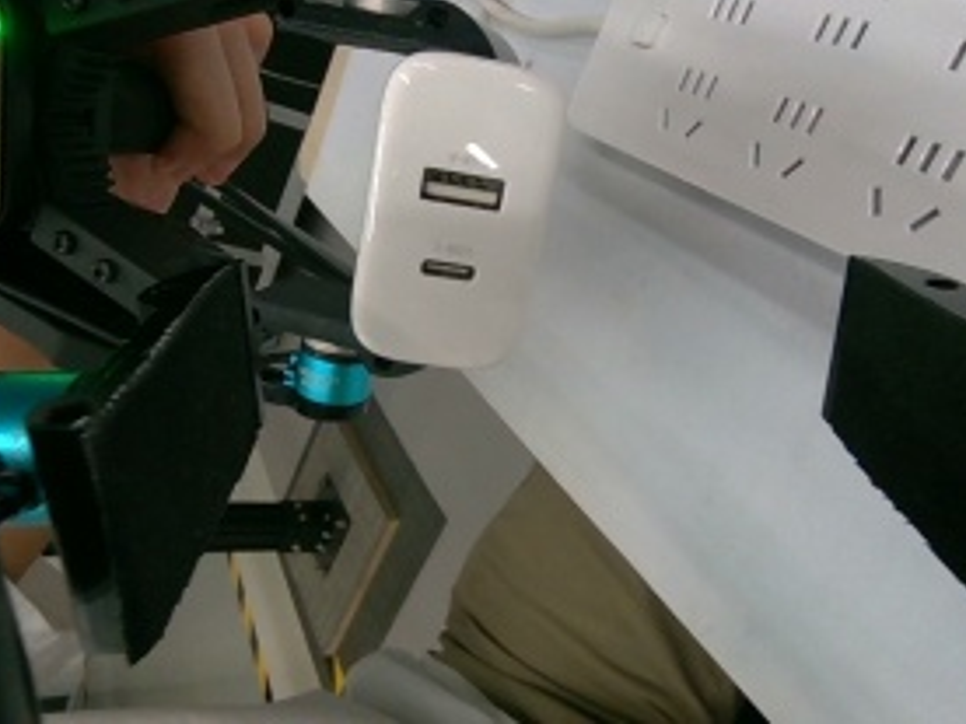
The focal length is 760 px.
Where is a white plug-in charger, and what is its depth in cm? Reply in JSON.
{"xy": [470, 110], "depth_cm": 11.0}
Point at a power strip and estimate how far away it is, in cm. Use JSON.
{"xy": [925, 89], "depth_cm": 19.2}
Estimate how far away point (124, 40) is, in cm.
14.8
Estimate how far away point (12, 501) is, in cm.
7.0
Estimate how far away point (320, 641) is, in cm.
176.3
